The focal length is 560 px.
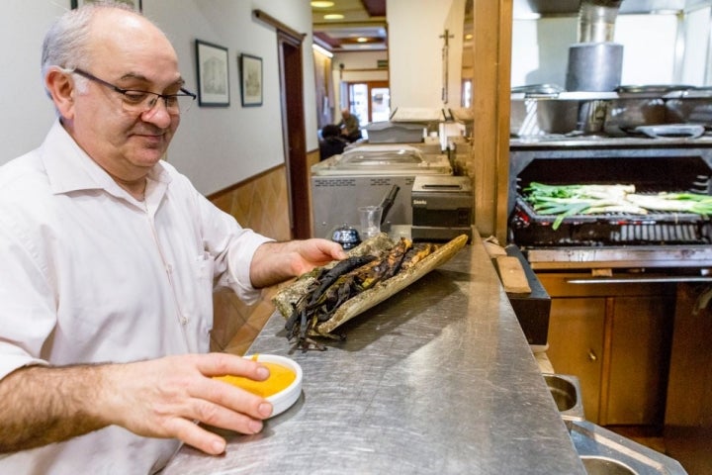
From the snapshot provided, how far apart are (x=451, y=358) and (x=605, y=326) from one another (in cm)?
172

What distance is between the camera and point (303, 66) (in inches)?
235

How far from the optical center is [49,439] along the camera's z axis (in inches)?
36.5

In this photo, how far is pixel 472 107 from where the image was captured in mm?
2135

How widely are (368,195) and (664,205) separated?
4.22 ft

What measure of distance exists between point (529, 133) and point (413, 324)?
7.89ft

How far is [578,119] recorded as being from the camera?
3271 mm

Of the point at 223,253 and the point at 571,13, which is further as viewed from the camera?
the point at 571,13

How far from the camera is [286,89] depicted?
5.83 metres

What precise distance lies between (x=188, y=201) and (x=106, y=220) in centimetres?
37

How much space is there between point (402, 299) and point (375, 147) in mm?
2360

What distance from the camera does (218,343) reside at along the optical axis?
11.6ft

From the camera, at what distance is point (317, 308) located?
115cm

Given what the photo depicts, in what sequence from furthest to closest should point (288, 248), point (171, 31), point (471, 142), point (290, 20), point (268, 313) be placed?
point (290, 20)
point (268, 313)
point (171, 31)
point (471, 142)
point (288, 248)

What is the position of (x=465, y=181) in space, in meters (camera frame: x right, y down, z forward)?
(0.41, -0.21, 2.10)

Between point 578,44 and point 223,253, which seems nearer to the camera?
point 223,253

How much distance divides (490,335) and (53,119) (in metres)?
1.79

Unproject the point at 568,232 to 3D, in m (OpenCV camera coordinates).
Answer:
(0.90, -0.02, 2.37)

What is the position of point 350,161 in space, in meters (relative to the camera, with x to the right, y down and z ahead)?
(-0.03, -0.43, 3.16)

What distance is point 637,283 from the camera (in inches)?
95.0

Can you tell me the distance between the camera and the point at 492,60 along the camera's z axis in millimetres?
1990

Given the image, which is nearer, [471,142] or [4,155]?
[4,155]

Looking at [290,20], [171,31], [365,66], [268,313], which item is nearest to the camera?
[171,31]
